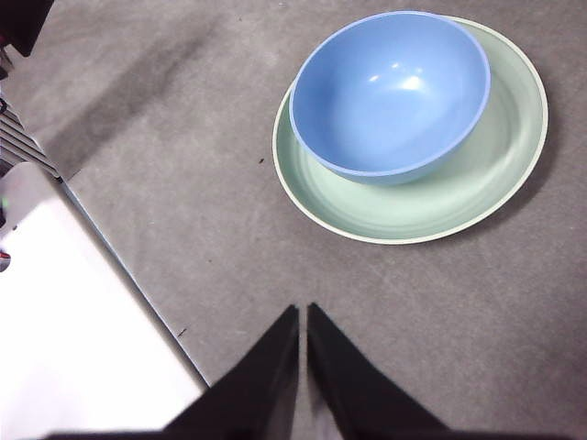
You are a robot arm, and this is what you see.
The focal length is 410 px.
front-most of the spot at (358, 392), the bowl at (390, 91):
spot at (358, 392)
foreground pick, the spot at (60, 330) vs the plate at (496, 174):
plate at (496, 174)
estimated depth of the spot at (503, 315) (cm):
26
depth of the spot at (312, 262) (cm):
32
